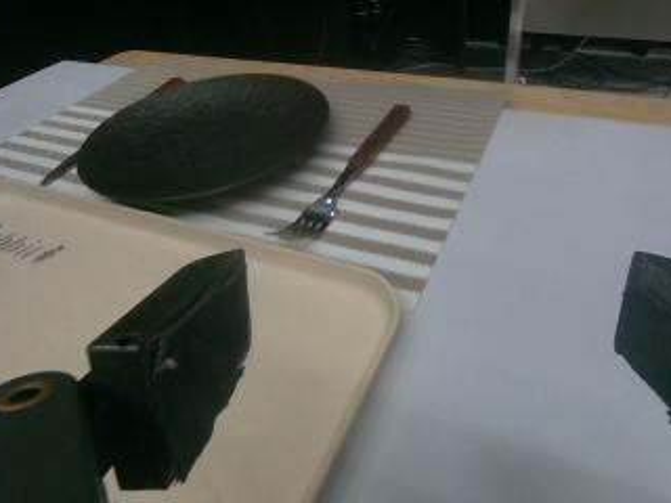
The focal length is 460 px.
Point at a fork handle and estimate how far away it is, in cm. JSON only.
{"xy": [393, 122], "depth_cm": 39.5}
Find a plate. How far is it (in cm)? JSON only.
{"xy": [219, 130], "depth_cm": 41.0}
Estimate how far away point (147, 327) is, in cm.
6.4
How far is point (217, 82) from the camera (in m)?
0.46
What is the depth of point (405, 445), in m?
0.20
